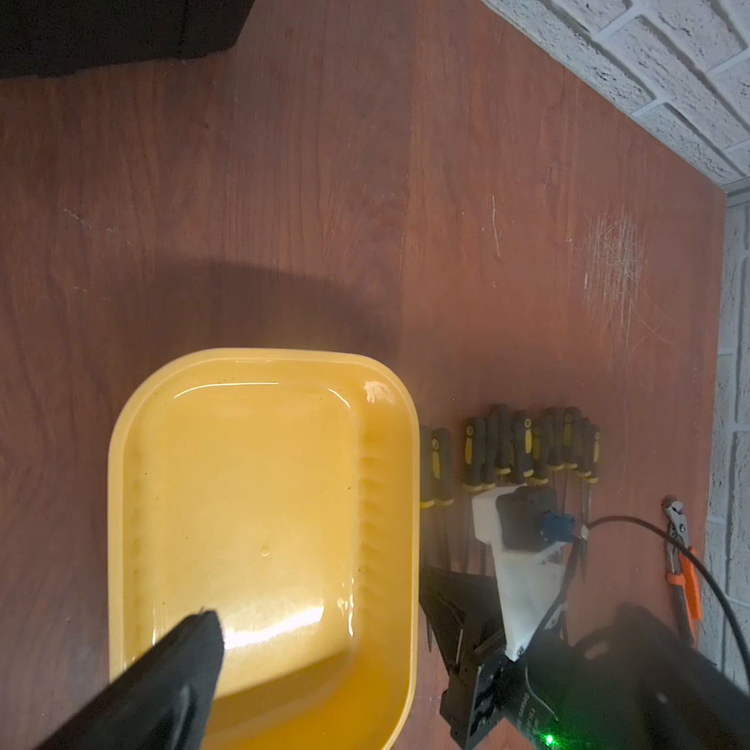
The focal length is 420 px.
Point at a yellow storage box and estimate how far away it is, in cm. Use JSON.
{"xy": [250, 486], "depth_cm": 27.7}
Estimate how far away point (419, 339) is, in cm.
35.1
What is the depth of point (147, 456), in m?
0.241
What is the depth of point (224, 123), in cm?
26.6
